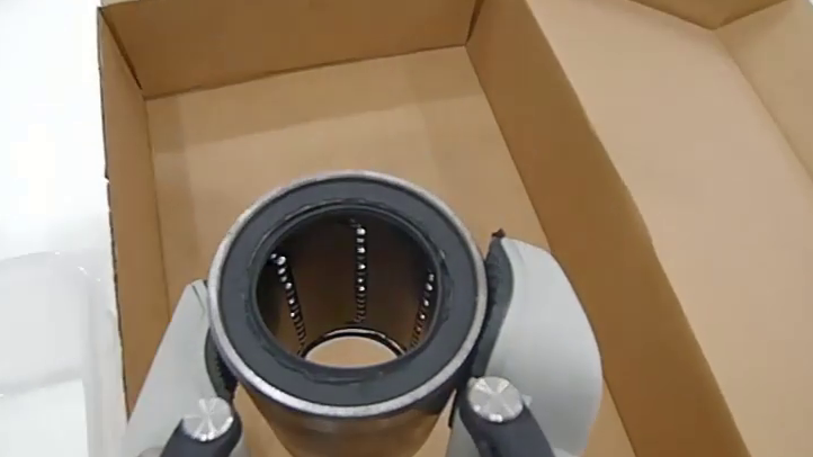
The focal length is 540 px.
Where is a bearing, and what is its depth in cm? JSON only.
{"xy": [346, 382], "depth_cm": 9.8}
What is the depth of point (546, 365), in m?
0.10
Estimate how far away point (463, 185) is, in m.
0.29
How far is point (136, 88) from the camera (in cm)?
29.5
